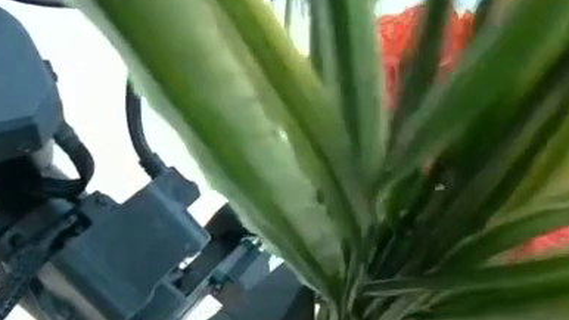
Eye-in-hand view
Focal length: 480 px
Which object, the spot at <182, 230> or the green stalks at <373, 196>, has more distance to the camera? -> spot at <182, 230>
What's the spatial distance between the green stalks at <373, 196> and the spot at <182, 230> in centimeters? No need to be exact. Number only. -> 13
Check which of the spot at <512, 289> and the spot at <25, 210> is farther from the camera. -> spot at <25, 210>
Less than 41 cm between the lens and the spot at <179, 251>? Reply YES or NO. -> YES
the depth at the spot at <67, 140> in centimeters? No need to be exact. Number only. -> 19
